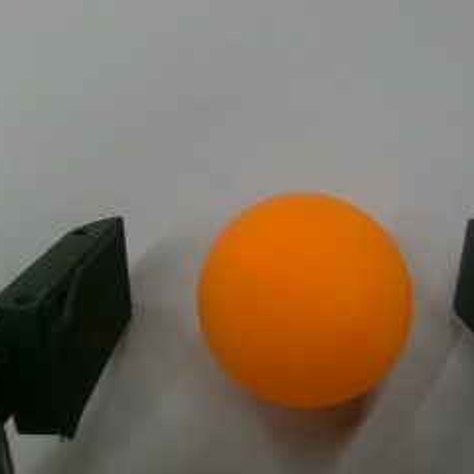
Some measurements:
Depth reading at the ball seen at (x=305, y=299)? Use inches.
2.7 inches
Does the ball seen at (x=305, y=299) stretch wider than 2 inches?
No
